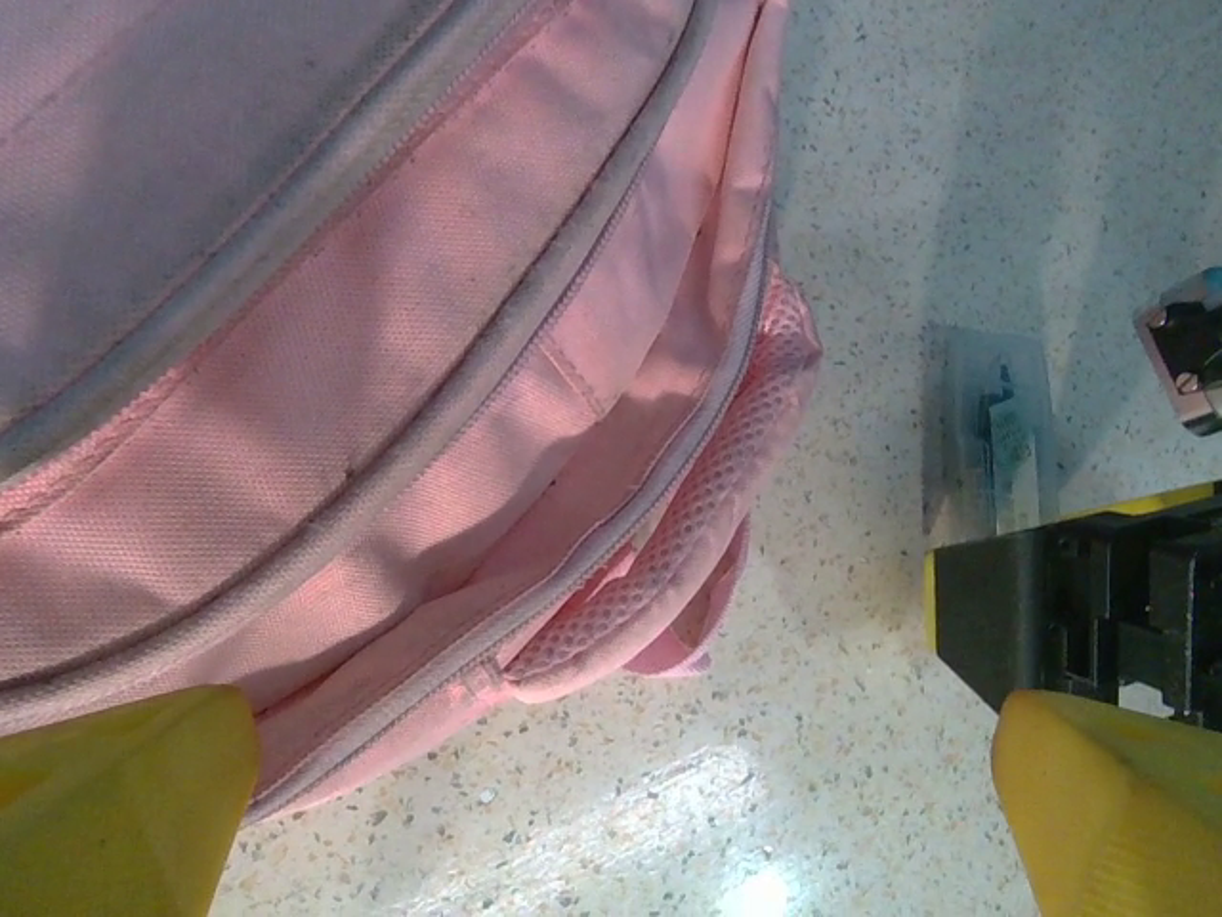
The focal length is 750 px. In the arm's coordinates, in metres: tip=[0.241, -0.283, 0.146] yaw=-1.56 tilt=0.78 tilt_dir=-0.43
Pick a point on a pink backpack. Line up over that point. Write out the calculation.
Pink backpack: pixel (409, 348)
Where the gripper would land: (489, 684)
Error right in the image ≈ -0.025 m
Error up in the image ≈ 0.057 m
Image right, in the arm's axes = (cos(yaw), sin(yaw)) = (cos(-1.56), sin(-1.56)) = (0.011, -1.000)
Image up, in the arm's axes = (-sin(yaw), cos(yaw)) = (1.000, 0.011)
Move = error right · image right + error up · image up = -0.025 · (0.011, -1.000) + 0.057 · (1.000, 0.011) = (0.057, 0.026) m
New position = tip + move = (0.241, -0.283) + (0.057, 0.026) = (0.298, -0.257) m
Length of the move = √(0.057² + 0.026²) = 0.063 m
Lined up to begin with (within 0.02 m)? 0.063 ≥ 0.02, so no
